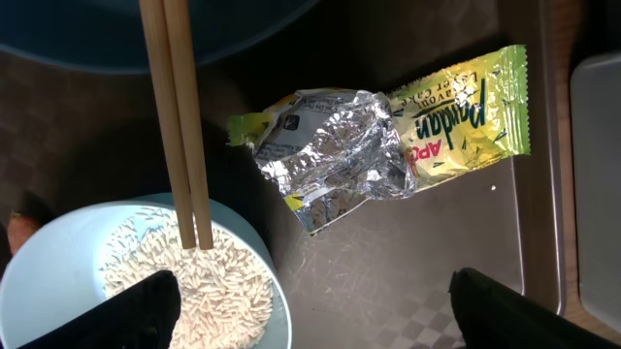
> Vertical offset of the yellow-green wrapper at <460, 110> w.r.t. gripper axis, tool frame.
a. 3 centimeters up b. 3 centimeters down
a
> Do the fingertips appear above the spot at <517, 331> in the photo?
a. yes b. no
a
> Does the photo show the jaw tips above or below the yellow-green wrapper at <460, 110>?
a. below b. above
a
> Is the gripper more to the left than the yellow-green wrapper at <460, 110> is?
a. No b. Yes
b
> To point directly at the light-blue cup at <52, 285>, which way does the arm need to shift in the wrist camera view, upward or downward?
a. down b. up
a
